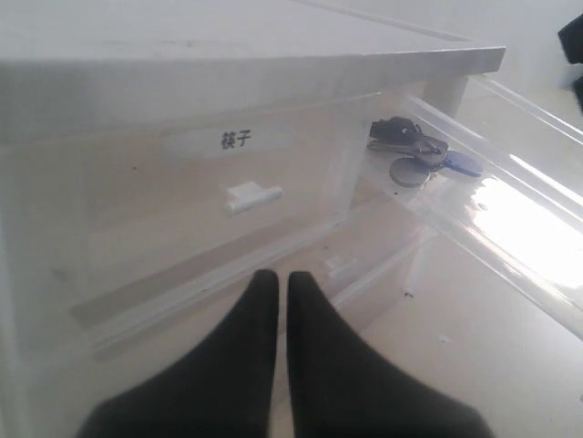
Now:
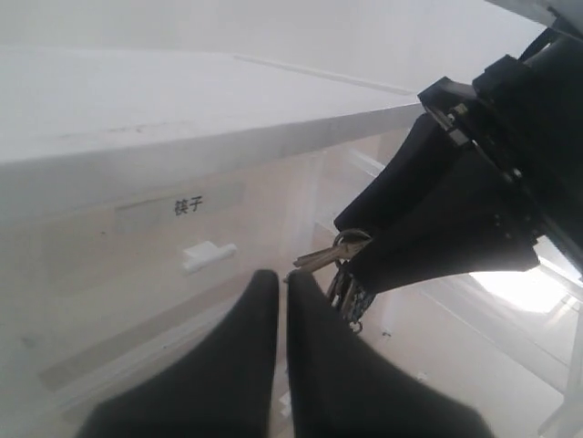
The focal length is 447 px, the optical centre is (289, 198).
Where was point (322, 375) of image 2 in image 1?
on the gripper
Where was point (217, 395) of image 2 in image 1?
on the gripper
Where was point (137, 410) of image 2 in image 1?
on the gripper
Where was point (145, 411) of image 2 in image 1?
on the gripper
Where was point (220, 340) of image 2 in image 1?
on the gripper
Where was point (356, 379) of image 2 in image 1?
on the gripper
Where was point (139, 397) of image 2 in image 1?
on the gripper
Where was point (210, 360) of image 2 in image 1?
on the gripper
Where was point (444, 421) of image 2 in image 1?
on the gripper
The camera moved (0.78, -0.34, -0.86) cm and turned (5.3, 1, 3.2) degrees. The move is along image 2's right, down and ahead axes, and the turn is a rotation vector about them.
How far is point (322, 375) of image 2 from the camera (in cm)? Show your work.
In image 1: it moves with the camera, so can't triangulate
Depth ≈ 6.9 cm
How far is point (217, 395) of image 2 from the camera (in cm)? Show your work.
In image 1: it moves with the camera, so can't triangulate
Depth ≈ 6.0 cm
